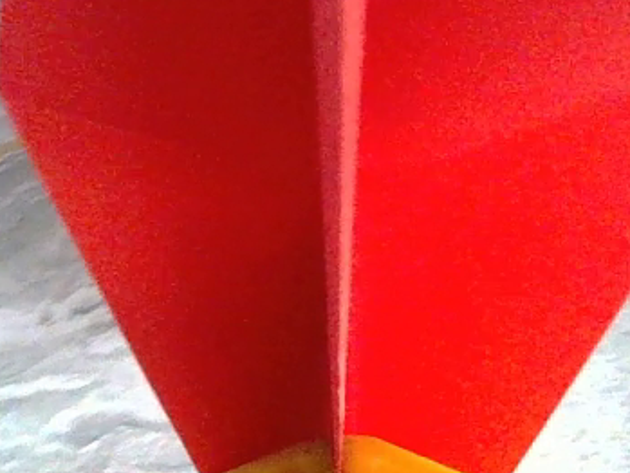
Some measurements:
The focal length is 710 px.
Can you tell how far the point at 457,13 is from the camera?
Approx. 3.5 in.
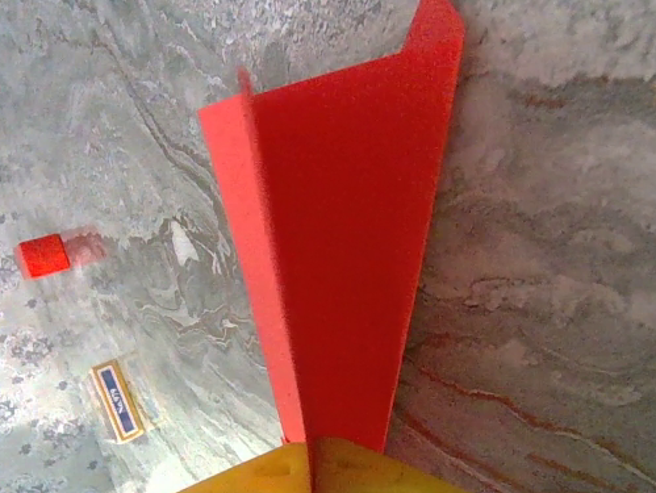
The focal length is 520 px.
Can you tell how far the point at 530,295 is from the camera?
Approx. 3.3 in.
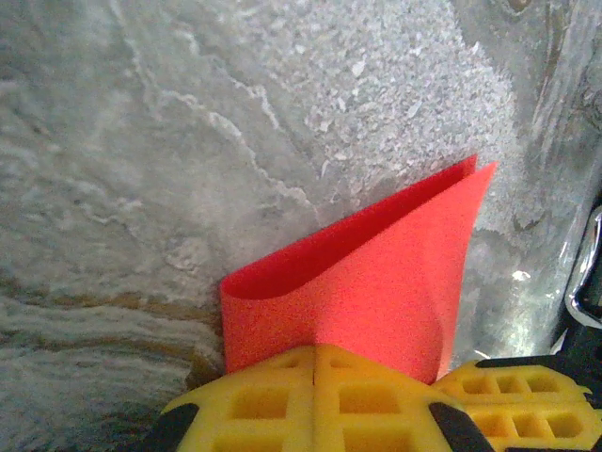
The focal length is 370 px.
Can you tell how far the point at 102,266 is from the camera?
Approx. 2.1 in.
